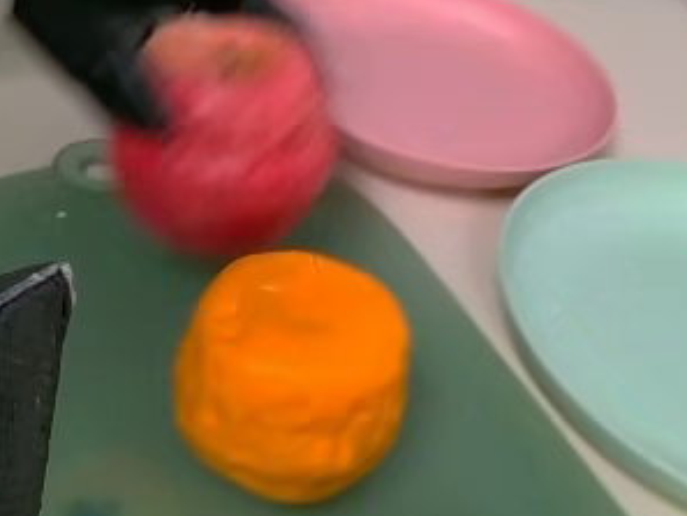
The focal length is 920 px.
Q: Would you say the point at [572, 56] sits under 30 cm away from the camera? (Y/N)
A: N.
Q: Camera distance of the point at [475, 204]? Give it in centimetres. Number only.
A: 41.8
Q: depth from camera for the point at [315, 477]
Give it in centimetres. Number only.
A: 26.3
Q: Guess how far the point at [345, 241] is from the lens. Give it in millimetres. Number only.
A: 374
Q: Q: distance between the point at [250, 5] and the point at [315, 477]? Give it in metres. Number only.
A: 0.200
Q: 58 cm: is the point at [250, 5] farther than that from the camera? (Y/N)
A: N.
